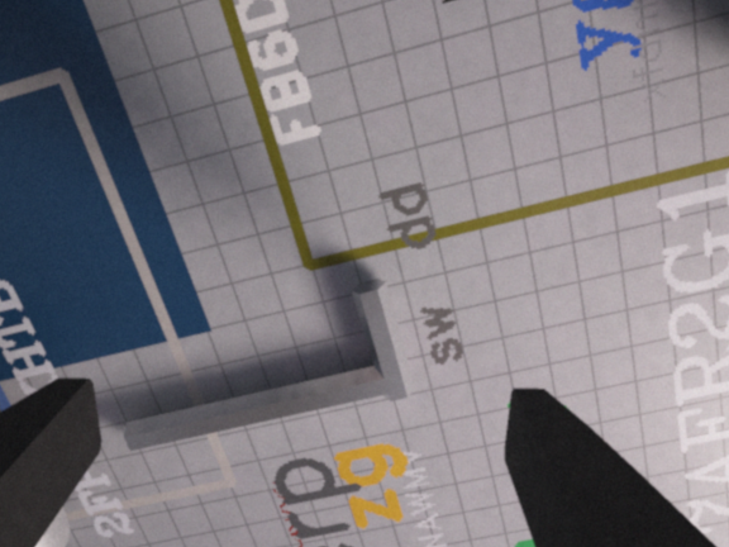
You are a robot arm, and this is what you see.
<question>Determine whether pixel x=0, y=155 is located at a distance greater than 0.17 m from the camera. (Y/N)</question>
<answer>N</answer>
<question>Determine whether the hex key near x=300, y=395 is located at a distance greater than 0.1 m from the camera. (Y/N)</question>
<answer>Y</answer>
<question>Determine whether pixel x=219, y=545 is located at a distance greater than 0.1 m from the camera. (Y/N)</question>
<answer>Y</answer>
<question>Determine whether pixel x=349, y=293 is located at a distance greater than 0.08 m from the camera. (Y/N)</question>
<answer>Y</answer>
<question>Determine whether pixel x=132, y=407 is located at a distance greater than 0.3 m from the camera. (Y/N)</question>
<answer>N</answer>
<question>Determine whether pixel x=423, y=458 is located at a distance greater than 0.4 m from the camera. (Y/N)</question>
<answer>N</answer>
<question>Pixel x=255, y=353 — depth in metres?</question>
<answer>0.145 m</answer>
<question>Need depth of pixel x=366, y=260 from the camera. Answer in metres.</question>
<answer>0.136 m</answer>
